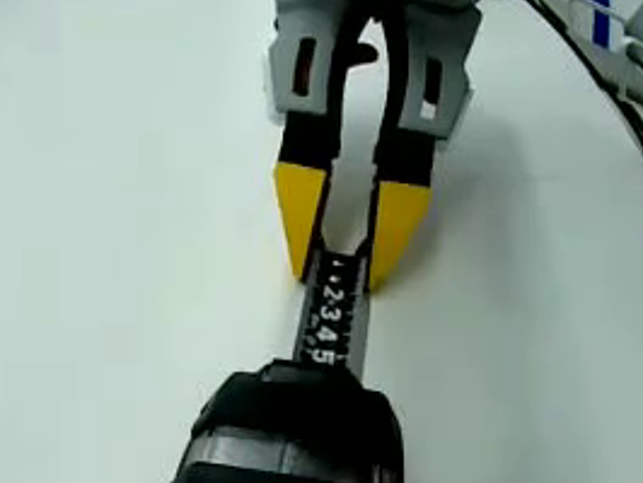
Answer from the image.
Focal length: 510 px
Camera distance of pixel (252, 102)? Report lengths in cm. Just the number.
34.5
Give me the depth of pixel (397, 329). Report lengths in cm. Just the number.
21.3
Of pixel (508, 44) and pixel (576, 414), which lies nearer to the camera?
pixel (576, 414)
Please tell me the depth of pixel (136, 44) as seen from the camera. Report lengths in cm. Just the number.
42.9
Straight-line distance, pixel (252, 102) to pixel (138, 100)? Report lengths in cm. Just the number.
8.2
